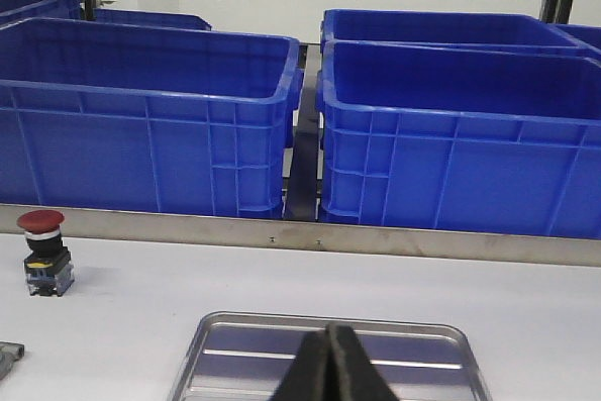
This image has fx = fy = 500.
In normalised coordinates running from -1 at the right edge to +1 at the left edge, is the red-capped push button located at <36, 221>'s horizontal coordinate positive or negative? Positive
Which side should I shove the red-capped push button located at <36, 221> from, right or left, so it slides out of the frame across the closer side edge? Right
